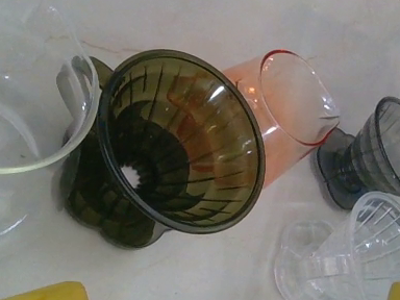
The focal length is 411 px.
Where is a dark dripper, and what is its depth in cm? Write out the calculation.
Pixel: (180, 146)
Edge pixels: (67, 161), (260, 131)
Size in the image = √((260 - 67)² + (161 - 131)²) = 195 px
Real size ≈ 12.0 cm
Distance = focal length · real size / size in the image = 411 · 12.0 / 195 = 25.3 cm
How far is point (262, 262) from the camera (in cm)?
33.2
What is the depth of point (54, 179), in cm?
24.9
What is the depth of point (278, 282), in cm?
33.6
